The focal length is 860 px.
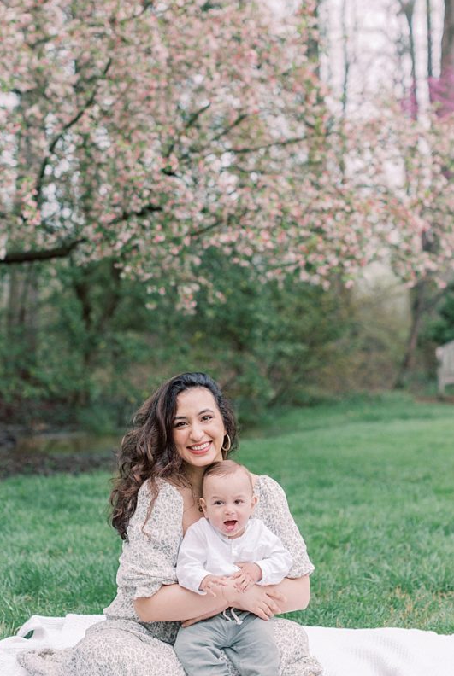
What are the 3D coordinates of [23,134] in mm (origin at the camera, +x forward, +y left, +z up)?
(5418, 1292, 1295)

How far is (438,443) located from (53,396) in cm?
397

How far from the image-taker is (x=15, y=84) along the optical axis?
460 centimetres

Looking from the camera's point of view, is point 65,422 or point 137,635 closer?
point 137,635

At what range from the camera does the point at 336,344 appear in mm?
10444

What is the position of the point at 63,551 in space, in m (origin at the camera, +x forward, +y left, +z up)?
(4.34, 0.82, -1.07)

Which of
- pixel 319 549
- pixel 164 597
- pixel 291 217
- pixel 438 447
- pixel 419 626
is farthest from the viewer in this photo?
pixel 438 447

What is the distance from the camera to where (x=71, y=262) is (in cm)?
808

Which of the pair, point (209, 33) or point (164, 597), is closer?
point (164, 597)

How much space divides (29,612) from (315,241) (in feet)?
9.56

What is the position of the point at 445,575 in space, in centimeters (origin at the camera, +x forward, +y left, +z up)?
(389, -97, -106)

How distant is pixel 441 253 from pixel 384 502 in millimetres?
1976

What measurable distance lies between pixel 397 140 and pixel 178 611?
4111mm

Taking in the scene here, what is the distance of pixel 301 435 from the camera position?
8.71 meters

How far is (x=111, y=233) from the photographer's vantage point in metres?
5.69

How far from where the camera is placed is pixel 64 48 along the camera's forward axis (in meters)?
5.34

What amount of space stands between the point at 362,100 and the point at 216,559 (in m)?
4.26

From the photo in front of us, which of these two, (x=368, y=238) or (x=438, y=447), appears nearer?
(x=368, y=238)

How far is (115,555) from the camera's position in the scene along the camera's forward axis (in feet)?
13.9

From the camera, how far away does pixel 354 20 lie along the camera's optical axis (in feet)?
51.5

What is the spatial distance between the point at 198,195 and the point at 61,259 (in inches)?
127

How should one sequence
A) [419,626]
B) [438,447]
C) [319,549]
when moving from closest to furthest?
[419,626]
[319,549]
[438,447]

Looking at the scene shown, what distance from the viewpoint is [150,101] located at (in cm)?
545
